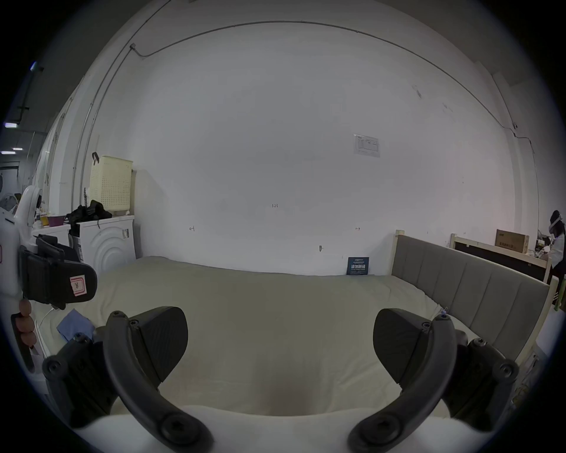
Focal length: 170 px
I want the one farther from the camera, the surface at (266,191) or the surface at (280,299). surface at (266,191)
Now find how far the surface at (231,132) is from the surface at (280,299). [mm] 1181
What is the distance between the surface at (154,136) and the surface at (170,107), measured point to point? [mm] 312
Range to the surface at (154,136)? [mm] 1107
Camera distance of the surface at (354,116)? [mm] 1069
